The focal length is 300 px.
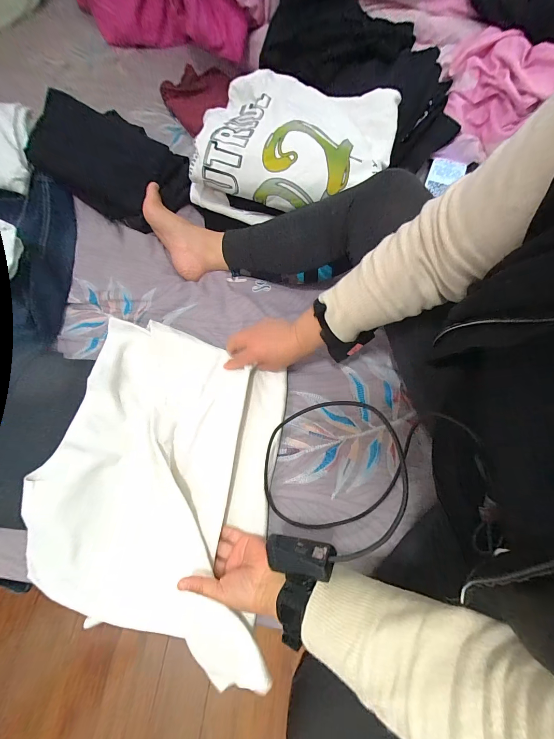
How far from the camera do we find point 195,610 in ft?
1.275

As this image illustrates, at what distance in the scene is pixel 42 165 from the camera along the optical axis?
1.993ft

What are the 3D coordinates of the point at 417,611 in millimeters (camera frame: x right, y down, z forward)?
(116, 199, 243)

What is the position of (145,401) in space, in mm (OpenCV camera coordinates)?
(-211, 52, 476)

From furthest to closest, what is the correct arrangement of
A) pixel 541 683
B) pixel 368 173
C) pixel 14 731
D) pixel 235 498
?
pixel 14 731 → pixel 368 173 → pixel 235 498 → pixel 541 683

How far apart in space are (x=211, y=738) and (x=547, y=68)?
1.632 metres

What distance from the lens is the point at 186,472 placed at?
441 mm

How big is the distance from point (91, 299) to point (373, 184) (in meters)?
0.518

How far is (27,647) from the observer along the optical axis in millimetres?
772

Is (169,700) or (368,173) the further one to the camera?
(169,700)

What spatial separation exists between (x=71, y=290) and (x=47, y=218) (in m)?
0.170

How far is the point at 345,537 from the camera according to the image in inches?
16.31

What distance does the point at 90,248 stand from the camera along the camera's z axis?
605 millimetres

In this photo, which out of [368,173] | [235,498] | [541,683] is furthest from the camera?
[368,173]

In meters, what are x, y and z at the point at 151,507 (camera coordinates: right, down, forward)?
(-0.184, 0.202, 0.432)

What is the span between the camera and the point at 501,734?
173mm

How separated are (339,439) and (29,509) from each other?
0.437 metres

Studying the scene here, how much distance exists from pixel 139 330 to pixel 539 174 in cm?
51.3

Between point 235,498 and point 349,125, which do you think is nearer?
point 235,498

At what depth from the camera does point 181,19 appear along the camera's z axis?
0.649 m

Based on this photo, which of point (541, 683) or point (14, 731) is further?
point (14, 731)

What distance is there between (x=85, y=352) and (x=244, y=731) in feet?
3.298

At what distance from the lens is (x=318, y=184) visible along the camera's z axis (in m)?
0.483
